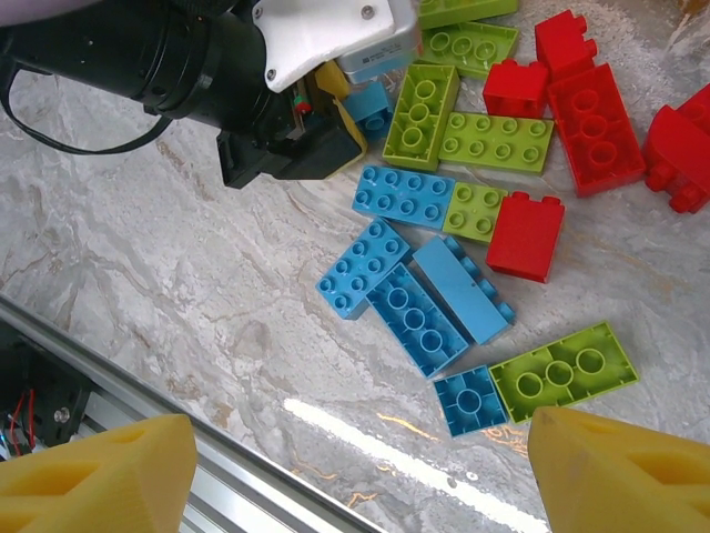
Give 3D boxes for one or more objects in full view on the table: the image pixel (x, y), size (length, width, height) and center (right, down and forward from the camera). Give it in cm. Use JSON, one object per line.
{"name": "green toy brick", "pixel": [473, 139], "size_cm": [6.2, 3.2, 1.5], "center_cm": [8.6, -7.5, 26.5]}

